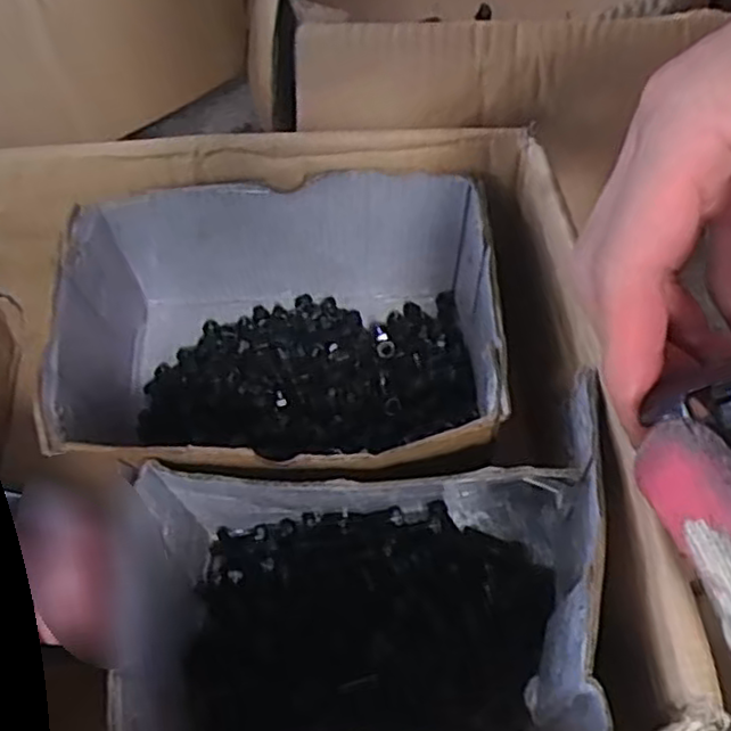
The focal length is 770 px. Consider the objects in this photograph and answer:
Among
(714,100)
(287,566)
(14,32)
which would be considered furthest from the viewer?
(14,32)

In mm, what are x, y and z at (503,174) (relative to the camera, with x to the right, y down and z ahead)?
(73, -100, 405)

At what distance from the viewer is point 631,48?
0.438 meters

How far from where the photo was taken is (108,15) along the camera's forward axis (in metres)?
0.553

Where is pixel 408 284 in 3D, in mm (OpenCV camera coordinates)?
(26, -50, 470)

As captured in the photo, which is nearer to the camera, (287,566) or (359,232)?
(287,566)

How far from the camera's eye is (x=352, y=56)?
44.8 cm

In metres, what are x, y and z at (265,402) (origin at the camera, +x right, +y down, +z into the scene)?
(-0.054, 0.020, 0.417)

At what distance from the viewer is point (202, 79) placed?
613 millimetres

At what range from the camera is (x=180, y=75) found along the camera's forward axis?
0.603m

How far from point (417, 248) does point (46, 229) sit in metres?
0.211

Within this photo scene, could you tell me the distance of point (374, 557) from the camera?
38.2cm

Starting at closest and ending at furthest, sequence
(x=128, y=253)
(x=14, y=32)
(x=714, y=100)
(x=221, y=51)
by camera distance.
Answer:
(x=714, y=100), (x=128, y=253), (x=14, y=32), (x=221, y=51)

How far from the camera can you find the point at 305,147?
1.310ft

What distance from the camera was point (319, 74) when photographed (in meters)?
0.447

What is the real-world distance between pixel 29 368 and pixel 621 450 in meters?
0.369

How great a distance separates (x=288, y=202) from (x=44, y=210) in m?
0.139

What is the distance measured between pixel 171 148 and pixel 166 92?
0.791 ft

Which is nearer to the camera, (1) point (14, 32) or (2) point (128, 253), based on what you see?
(2) point (128, 253)

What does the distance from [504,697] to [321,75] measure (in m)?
0.343

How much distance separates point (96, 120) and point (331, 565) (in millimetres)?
417

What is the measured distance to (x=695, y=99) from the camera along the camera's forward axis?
0.182 metres
